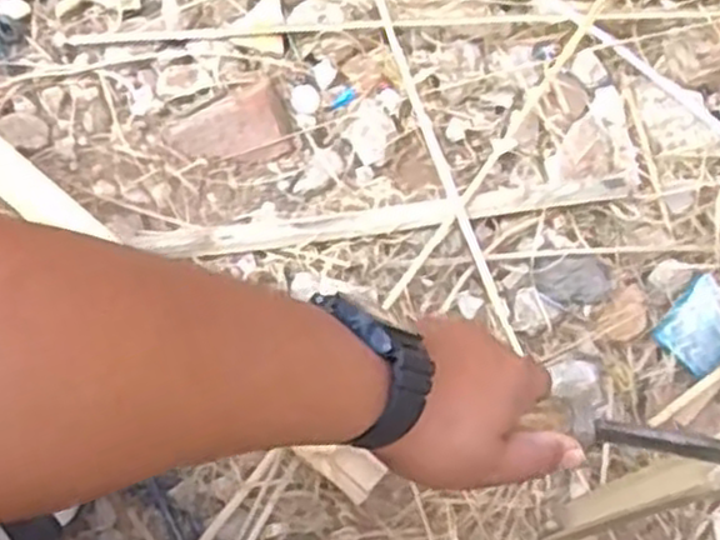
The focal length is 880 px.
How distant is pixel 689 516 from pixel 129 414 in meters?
0.510

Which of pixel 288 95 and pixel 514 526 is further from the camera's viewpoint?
pixel 288 95

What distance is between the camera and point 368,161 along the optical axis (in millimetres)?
762

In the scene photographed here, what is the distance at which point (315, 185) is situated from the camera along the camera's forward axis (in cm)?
75.0

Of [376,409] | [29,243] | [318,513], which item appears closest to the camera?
[29,243]

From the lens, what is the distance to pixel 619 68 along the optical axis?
77.5 cm

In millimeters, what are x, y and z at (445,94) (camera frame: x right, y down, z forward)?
(74, -152, 765)

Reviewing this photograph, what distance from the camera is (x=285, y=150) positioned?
0.751 meters

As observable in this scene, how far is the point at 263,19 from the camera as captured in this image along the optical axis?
2.533ft

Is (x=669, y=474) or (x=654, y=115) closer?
(x=669, y=474)

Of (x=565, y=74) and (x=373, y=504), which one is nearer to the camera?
(x=373, y=504)

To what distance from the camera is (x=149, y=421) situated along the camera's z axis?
30.0 cm

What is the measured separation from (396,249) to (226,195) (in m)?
0.151

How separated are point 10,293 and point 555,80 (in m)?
0.600

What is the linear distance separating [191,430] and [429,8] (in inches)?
22.73

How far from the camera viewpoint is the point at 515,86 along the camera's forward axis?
0.782 m

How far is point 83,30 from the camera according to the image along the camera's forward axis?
30.90 inches

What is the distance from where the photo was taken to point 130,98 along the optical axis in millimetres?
763

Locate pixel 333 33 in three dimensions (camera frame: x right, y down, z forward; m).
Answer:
(-0.023, -0.207, 0.767)

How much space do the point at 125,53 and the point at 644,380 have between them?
1.681ft

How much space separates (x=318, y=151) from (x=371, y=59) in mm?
102

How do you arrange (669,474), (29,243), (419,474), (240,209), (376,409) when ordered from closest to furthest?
(29,243) < (376,409) < (419,474) < (669,474) < (240,209)

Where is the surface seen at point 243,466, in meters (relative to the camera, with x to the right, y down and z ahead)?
(-0.088, 0.147, 0.663)
